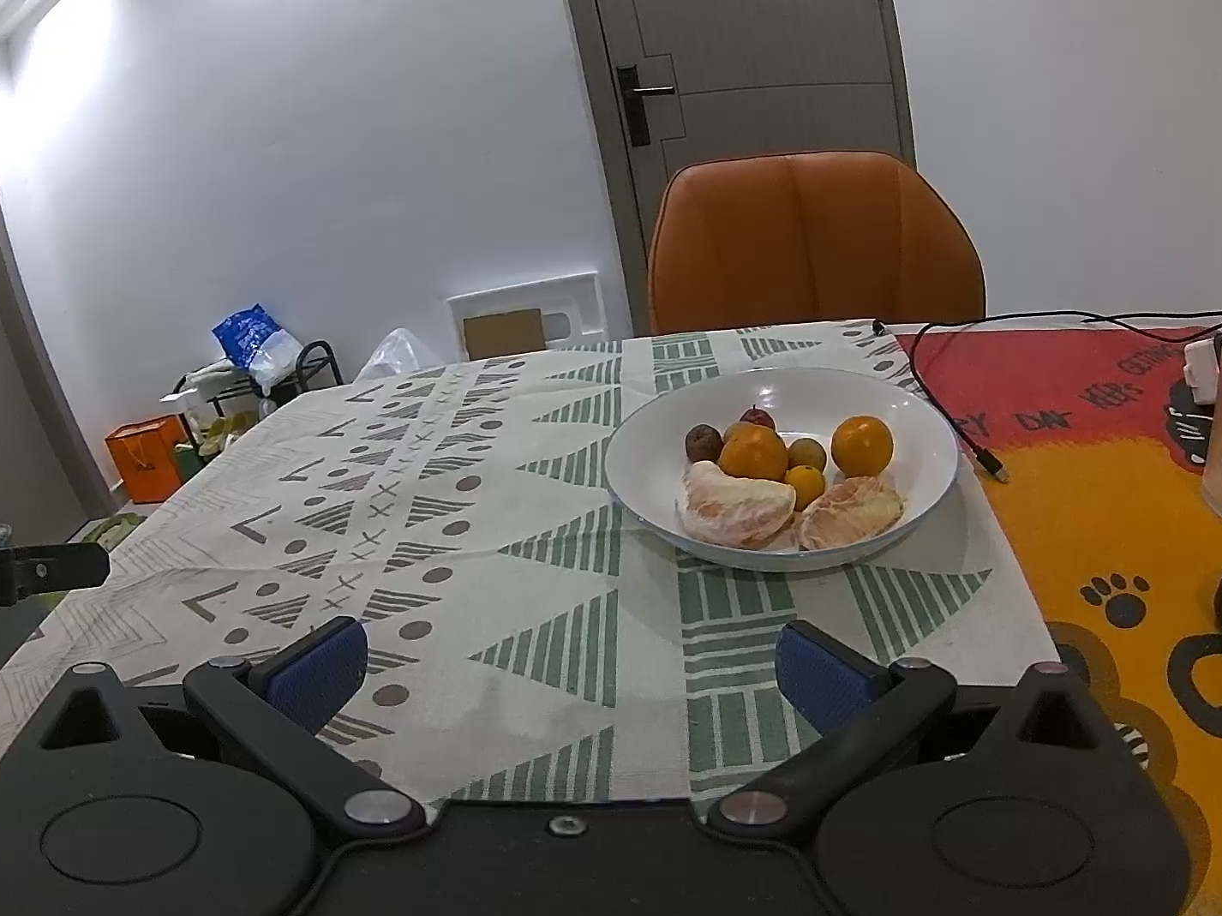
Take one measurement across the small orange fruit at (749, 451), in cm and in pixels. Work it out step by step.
True size ≈ 3.6 cm
Endpoints: (722, 449), (786, 456)
Size in pixels = √((786 − 722)² + (456 − 449)²) = 64 px
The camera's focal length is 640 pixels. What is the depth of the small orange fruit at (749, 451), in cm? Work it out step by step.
Depth = focal length × true size / size in pixels = 640 × 3.6 / 64 = 36.0 cm
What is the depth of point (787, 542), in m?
0.305
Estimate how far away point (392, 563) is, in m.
0.382
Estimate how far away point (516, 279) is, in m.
1.825
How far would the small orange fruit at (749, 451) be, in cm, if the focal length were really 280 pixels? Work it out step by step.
Depth = focal length × true size / size in pixels = 280 × 3.6 / 64 = 15.8 cm
